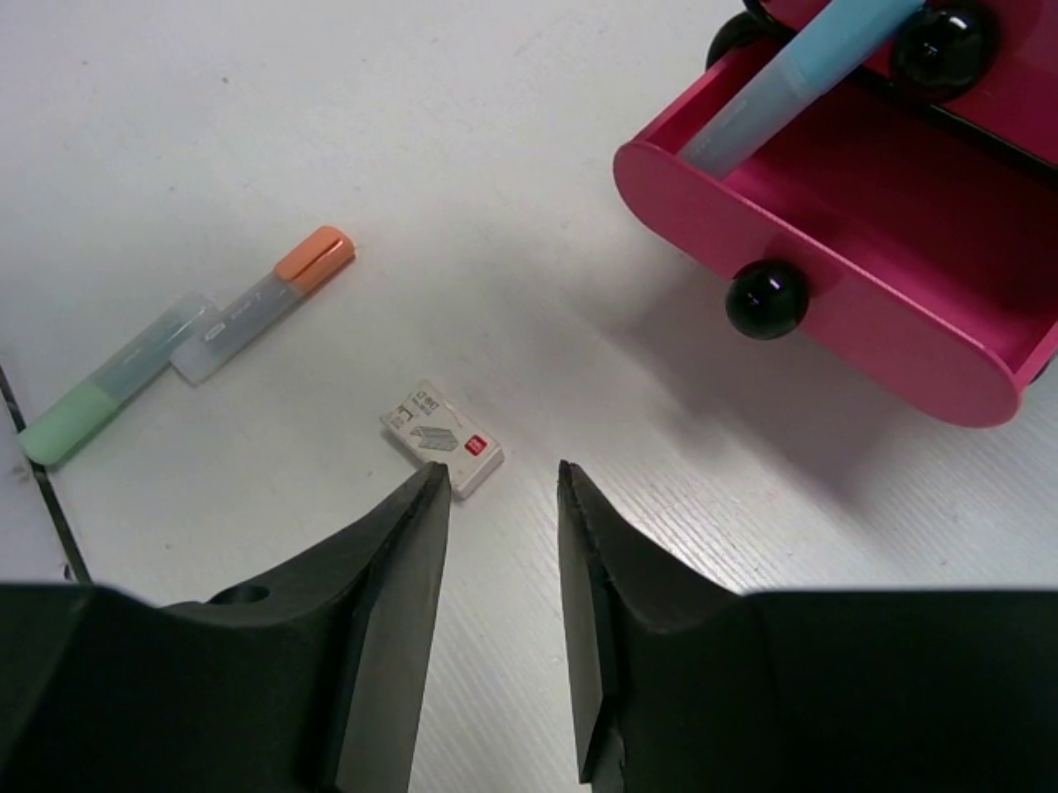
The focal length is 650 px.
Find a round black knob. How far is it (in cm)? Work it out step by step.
Pixel: (769, 289)
Endpoints: (749, 337), (786, 263)
Apparent span = √((786 - 749)² + (337 - 263)²) = 83 px
Physical span ≈ 3.0 cm
Depth = focal length · physical span / apparent span = 650 · 3.0 / 83 = 23.5 cm
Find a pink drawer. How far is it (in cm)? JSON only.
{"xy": [919, 238], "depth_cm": 26.5}
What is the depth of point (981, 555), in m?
0.280
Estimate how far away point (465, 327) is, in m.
0.353
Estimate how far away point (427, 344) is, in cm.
34.9
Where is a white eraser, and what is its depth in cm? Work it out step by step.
Pixel: (424, 422)
Endpoints: (405, 401), (486, 477)
Apparent span = √((486 - 405)² + (477 - 401)²) = 111 px
Physical span ≈ 5.6 cm
Depth = focal length · physical span / apparent span = 650 · 5.6 / 111 = 32.8 cm
